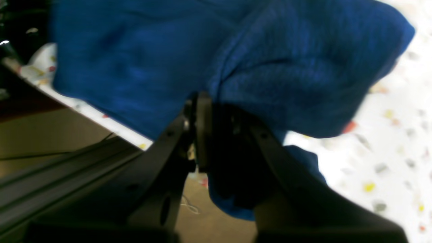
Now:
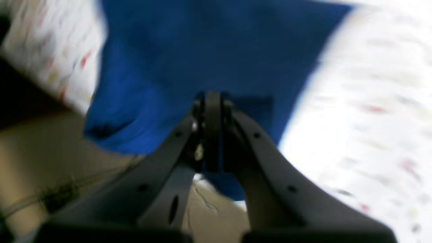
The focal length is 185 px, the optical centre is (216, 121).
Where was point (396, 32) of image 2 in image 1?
out of view
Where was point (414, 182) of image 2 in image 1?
[348, 138]
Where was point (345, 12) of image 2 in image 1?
out of view
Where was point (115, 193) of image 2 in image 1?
on the gripper
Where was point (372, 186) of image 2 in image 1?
[310, 145]
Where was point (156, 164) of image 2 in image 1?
on the gripper
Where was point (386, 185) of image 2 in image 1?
[322, 143]
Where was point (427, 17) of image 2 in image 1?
out of view
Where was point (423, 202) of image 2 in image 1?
[359, 160]
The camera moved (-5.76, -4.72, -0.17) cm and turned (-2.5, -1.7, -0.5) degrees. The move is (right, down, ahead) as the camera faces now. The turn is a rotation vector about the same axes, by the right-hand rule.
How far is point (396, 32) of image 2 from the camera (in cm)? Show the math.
In image 1: out of view, so can't triangulate
Depth ≈ 14.4 cm
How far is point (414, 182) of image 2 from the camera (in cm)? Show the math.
In image 1: (348, 138)
Lens distortion: too large to triangulate
Depth ≈ 16.9 cm
